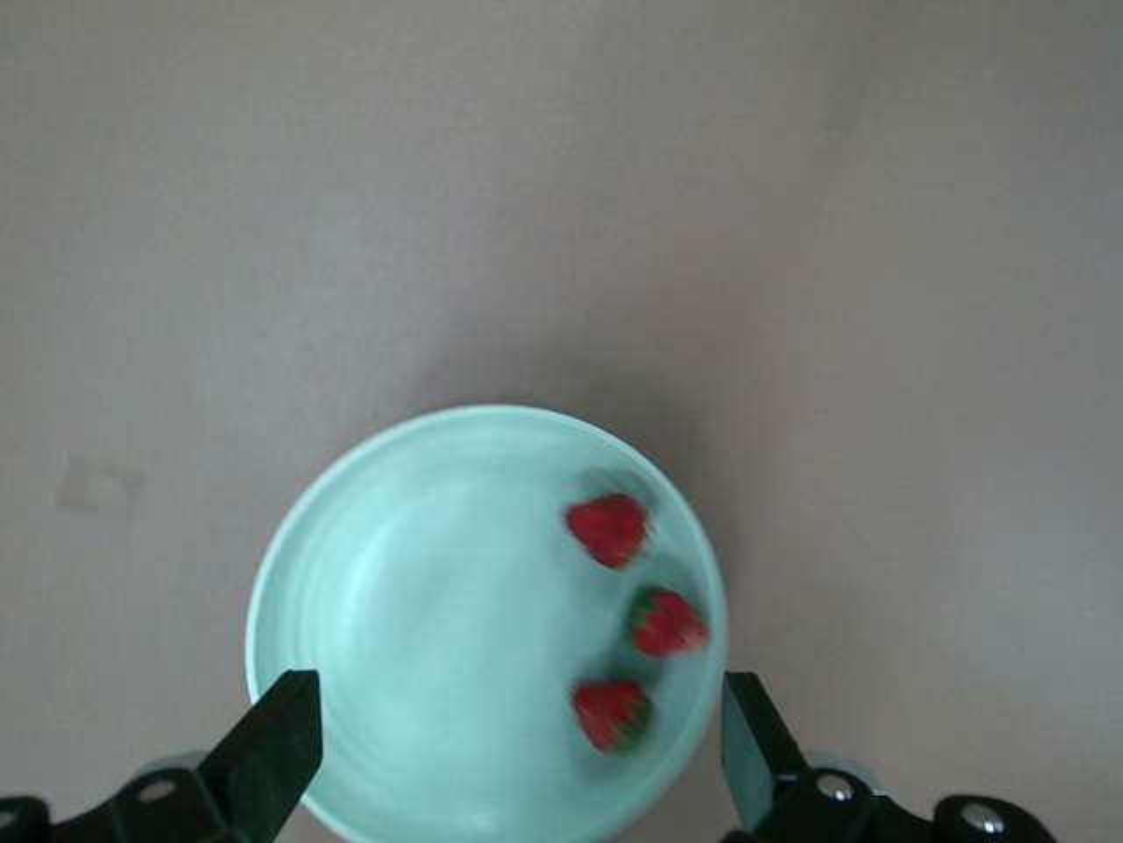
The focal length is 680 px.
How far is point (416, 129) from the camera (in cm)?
28.7
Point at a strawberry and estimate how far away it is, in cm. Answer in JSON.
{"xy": [609, 525], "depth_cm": 28.2}
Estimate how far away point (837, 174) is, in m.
0.32
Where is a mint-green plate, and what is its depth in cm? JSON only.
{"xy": [427, 578], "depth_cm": 29.3}
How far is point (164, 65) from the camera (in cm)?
26.9
